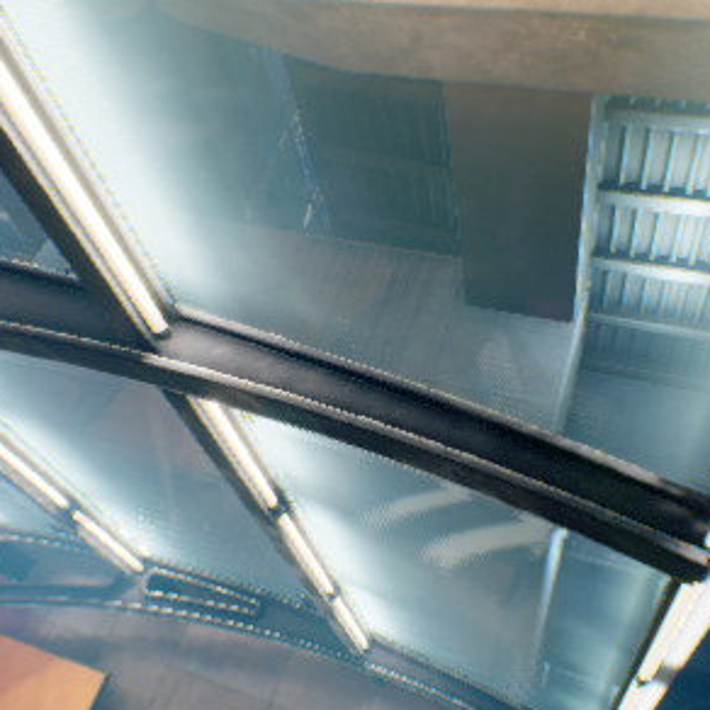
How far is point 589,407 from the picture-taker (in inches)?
692

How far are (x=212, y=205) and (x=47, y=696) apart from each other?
1119 centimetres

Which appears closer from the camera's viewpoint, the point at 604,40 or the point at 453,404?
the point at 453,404

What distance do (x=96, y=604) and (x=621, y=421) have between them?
11500 mm

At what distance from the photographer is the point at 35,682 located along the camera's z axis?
1170 centimetres

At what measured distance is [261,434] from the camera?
14444mm

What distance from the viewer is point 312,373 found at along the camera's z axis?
424cm

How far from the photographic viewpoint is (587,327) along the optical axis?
17.1 m

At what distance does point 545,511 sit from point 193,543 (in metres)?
10.7

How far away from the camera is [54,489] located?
370 inches

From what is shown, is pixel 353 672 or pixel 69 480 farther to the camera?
pixel 69 480

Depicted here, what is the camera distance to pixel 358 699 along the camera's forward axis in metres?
11.6

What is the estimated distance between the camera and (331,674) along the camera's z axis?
1182 centimetres

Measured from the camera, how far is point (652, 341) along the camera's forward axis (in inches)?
651

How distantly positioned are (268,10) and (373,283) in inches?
259

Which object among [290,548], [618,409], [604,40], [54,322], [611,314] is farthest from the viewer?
[618,409]

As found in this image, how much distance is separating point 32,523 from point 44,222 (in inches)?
473

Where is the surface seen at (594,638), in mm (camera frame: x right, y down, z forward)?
(8570, 10115, 27639)

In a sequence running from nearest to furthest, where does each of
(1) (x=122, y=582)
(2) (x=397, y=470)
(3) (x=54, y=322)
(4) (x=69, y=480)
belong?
(3) (x=54, y=322), (1) (x=122, y=582), (2) (x=397, y=470), (4) (x=69, y=480)

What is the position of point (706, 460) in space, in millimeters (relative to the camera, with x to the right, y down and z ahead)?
(7483, 2245, 16386)

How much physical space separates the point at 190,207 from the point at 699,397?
494 inches

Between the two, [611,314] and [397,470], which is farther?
[611,314]

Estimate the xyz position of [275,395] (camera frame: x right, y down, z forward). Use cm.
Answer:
(-41, 21, 411)
